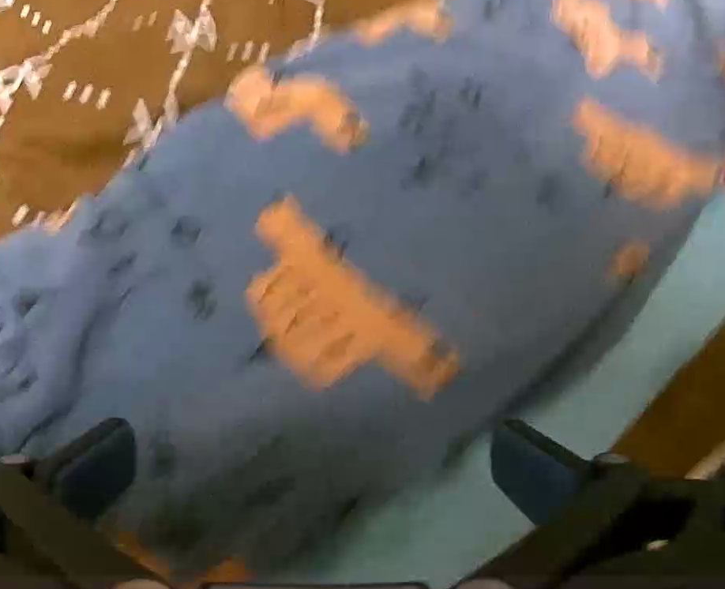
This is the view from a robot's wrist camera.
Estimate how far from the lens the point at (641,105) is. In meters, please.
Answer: 0.277
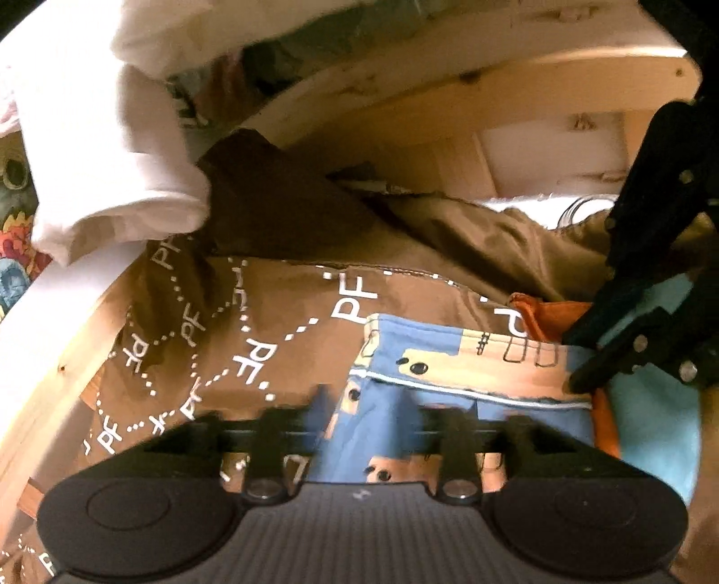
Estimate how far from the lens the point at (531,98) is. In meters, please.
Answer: 0.215
